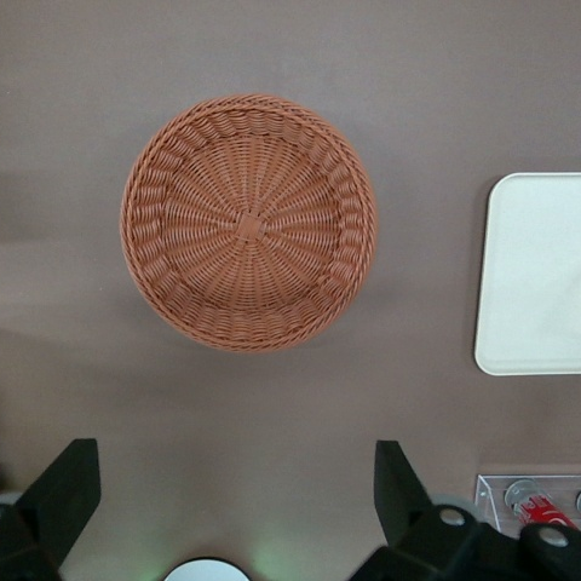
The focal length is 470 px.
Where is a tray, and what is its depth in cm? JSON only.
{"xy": [528, 279], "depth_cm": 60.8}
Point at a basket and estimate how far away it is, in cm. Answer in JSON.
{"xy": [247, 223], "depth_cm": 57.5}
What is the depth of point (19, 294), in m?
0.605
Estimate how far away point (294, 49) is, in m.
0.541
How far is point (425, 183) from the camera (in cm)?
57.8
